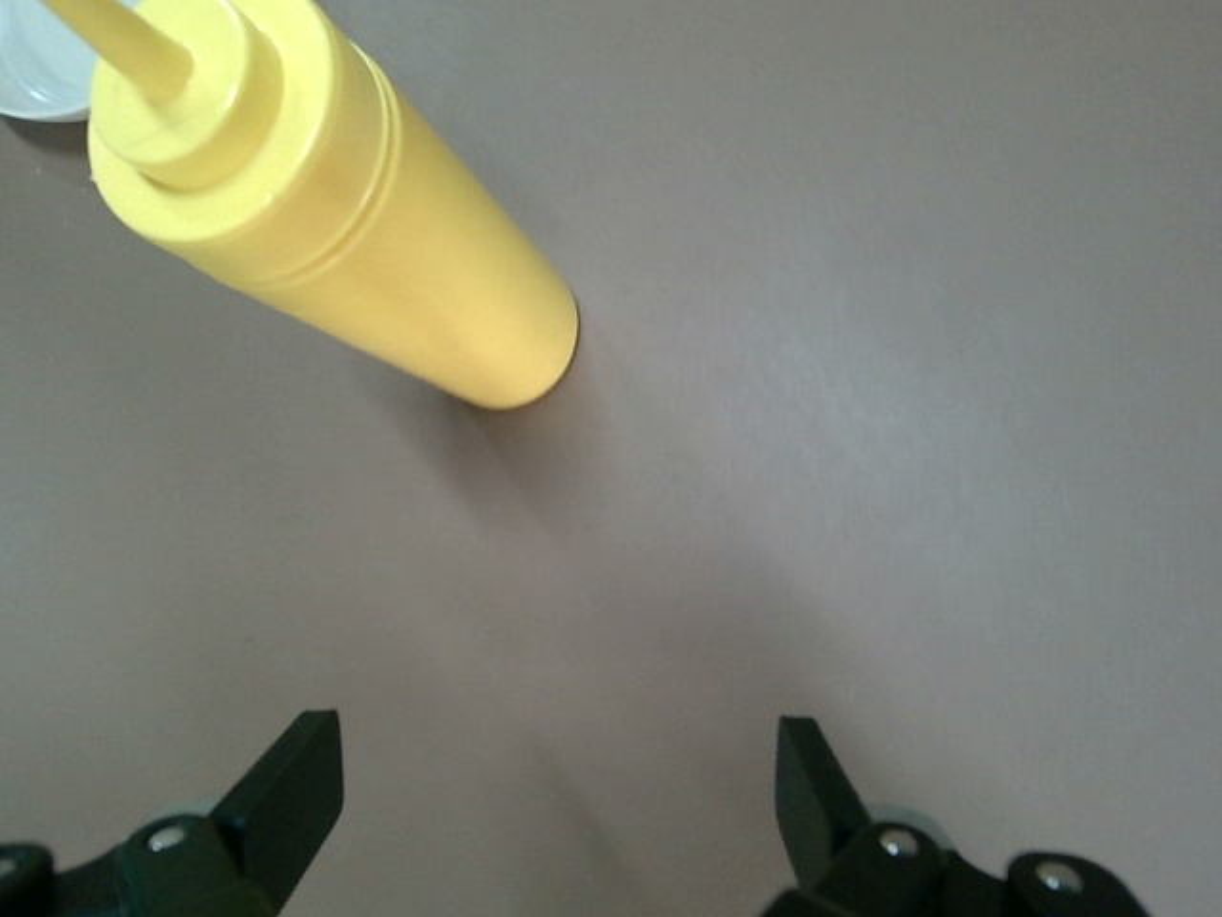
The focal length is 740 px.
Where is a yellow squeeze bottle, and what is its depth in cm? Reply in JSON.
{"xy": [325, 211], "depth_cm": 15.5}
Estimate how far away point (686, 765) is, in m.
0.270
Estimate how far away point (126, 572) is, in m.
0.342
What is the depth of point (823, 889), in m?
0.092
